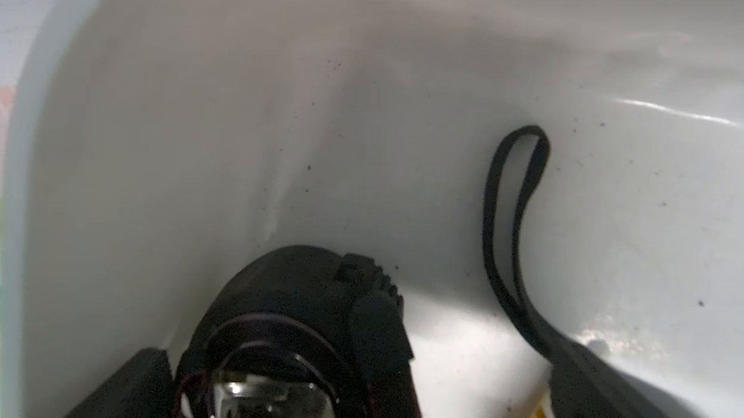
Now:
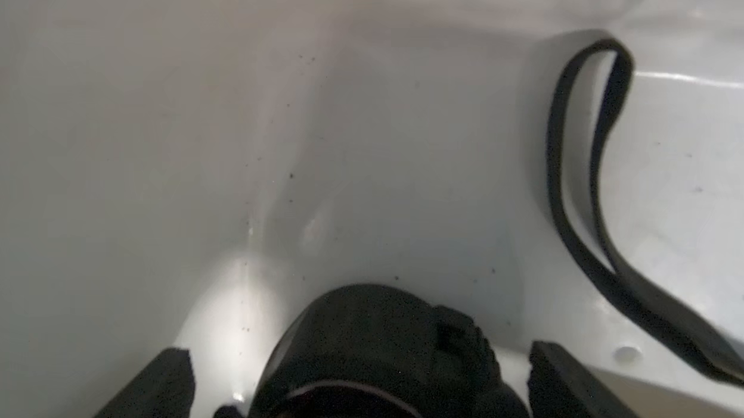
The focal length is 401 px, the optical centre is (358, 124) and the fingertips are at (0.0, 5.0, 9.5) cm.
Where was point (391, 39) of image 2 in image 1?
[410, 52]
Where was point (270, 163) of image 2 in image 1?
[290, 154]
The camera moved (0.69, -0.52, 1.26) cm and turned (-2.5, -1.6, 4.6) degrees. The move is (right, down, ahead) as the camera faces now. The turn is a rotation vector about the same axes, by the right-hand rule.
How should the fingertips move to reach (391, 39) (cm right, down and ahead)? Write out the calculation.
Same point in image 1: (410, 52)
Lens distortion: small
Corrected for the turn = (410, 52) rotated by (2.5, 1.6, -4.6) degrees = (415, 29)
Parallax in x = 415 − 391 = 24 px
Pixels from centre = 415 − 358 = 57 px
Depth = (focal length × move right − pixels from centre × move ahead) / parallax = (401 × 0.69 − 57 × 1.26) / 24 = (276.69 − 71.82) / 24 = 204.87 / 24 = 8.5 cm
Right of the camera = (x − centre x) × depth / focal length = (391 − 358) × 8.5 / 401 = 0.7 cm
Down from the camera = (y − centre y) × depth / focal length = (39 − 124) × 8.5 / 401 = -1.8 cm
From the fingertips = (right, down, depth) − fingertips = (0.7, -1.8, 8.5) − (0.0, 5.0, 9.5) = (0.7, -6.8, -1.0) cm
If I closed now, would that point be between the fingertips? no
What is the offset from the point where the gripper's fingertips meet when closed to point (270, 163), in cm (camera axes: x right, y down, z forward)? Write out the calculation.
Same point in image 1: (290, 154)
Lens distortion: small
Corrected for the turn = (290, 154) rotated by (2.5, 1.6, -4.6) degrees = (304, 141)
Parallax in x = 304 − 270 = 34 px
Pixels from centre = 304 − 358 = -54 px
Depth = (focal length × move right − pixels from centre × move ahead) / parallax = (401 × 0.69 − (-54) × 1.26) / 34 = (276.69 − (-68.04)) / 34 = 344.73 / 34 = 10.1 cm
Right of the camera = (x − centre x) × depth / focal length = (270 − 358) × 10.1 / 401 = -2.2 cm
Down from the camera = (y − centre y) × depth / focal length = (163 − 124) × 10.1 / 401 = 1.0 cm
From the fingertips = (right, down, depth) − fingertips = (-2.2, 1.0, 10.1) − (0.0, 5.0, 9.5) = (-2.2, -4.0, 0.6) cm
If I closed now, would that point be between the fingertips? no
